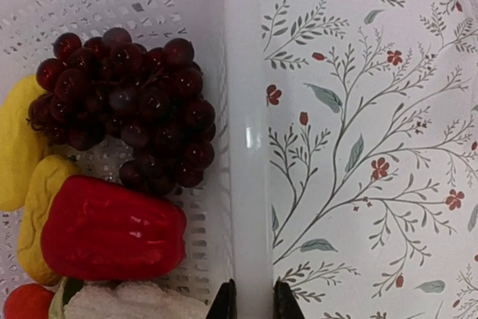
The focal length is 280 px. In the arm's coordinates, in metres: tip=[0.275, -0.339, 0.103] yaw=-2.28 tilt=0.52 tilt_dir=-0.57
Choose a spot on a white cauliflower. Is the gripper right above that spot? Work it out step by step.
White cauliflower: pixel (136, 317)
Spot straight below the gripper: (266, 235)
Offset right in the image: about -0.068 m
Offset up in the image: about -0.035 m
Image right, in the arm's axes = (cos(yaw), sin(yaw)) = (cos(-2.28), sin(-2.28)) = (-0.651, -0.759)
Image up, in the arm's axes = (-sin(yaw), cos(yaw)) = (0.759, -0.651)
Move = offset right * image right + offset up * image up = -0.068 * (-0.651, -0.759) + (-0.035) * (0.759, -0.651) = (0.018, 0.074) m
New position = tip + move = (0.275, -0.339) + (0.018, 0.074) = (0.293, -0.265) m
Length of the move = sqrt(0.018^2 + 0.074^2) = 0.076 m
Lined up (within 0.02 m)? 0.076 >= 0.02, so no
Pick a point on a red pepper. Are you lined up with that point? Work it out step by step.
Red pepper: pixel (106, 231)
Spot straight below the gripper: (266, 235)
Offset right in the image: about -0.086 m
Offset up in the image: about 0.012 m
Image right, in the arm's axes = (cos(yaw), sin(yaw)) = (cos(-2.28), sin(-2.28)) = (-0.651, -0.759)
Image up, in the arm's axes = (-sin(yaw), cos(yaw)) = (0.759, -0.651)
Move = offset right * image right + offset up * image up = -0.086 * (-0.651, -0.759) + 0.012 * (0.759, -0.651) = (0.065, 0.057) m
New position = tip + move = (0.275, -0.339) + (0.065, 0.057) = (0.340, -0.282) m
Length of the move = sqrt(0.065^2 + 0.057^2) = 0.086 m
Lined up (within 0.02 m)? 0.086 >= 0.02, so no
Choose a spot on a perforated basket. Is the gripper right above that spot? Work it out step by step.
Perforated basket: pixel (203, 1)
Spot straight below the gripper: (266, 235)
Offset right in the image: about -0.051 m
Offset up in the image: about 0.190 m
Image right, in the arm's axes = (cos(yaw), sin(yaw)) = (cos(-2.28), sin(-2.28)) = (-0.651, -0.759)
Image up, in the arm's axes = (-sin(yaw), cos(yaw)) = (0.759, -0.651)
Move = offset right * image right + offset up * image up = -0.051 * (-0.651, -0.759) + 0.190 * (0.759, -0.651) = (0.177, -0.085) m
New position = tip + move = (0.275, -0.339) + (0.177, -0.085) = (0.452, -0.424) m
Length of the move = sqrt(0.177^2 + (-0.085)^2) = 0.196 m
Lined up (within 0.02 m)? 0.196 >= 0.02, so no
